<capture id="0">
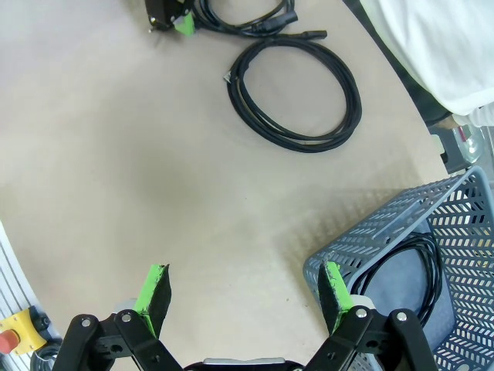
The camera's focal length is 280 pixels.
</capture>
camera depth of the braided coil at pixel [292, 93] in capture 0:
0.332 metres
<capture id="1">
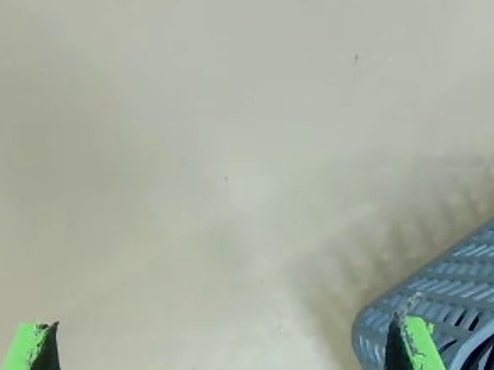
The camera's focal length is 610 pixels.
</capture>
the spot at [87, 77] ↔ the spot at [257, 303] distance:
0.146 metres
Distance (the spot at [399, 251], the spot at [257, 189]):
0.088 metres
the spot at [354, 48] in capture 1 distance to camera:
0.330 metres
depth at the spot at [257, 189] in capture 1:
0.317 metres
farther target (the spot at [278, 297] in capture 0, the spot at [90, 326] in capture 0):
The spot at [278, 297] in capture 0
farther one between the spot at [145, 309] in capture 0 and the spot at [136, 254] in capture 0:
The spot at [136, 254] in capture 0
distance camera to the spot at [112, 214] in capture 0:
0.288 metres
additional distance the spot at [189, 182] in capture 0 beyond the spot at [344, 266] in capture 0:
0.076 metres
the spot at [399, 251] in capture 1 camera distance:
0.331 metres
